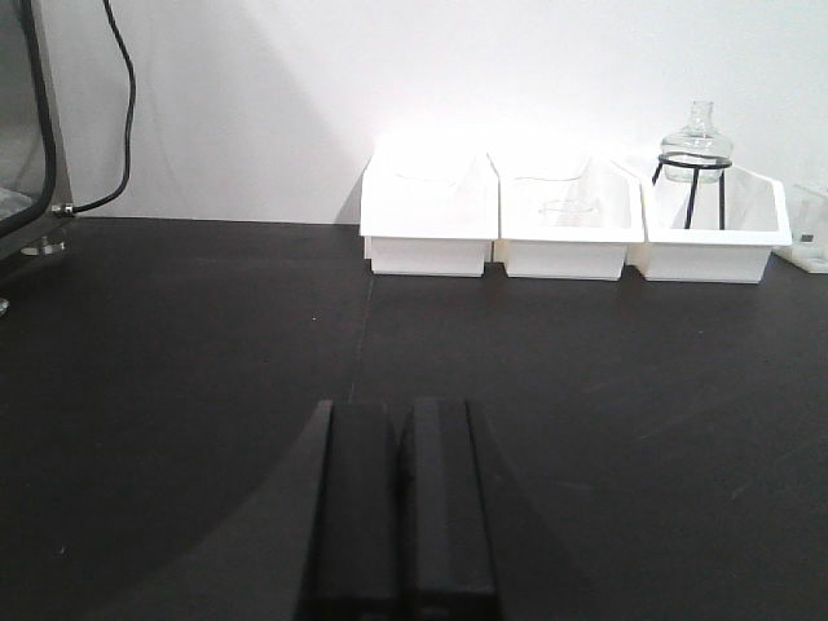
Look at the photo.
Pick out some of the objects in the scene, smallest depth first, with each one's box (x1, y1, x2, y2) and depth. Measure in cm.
1. black metal tripod stand: [652, 151, 732, 230]; 73.1 cm
2. clear glass flask: [661, 101, 734, 182]; 73.8 cm
3. white plastic bin: [629, 166, 790, 283]; 74.9 cm
4. white plastic bin: [492, 150, 644, 279]; 77.7 cm
5. white plastic bin: [361, 137, 498, 277]; 86.1 cm

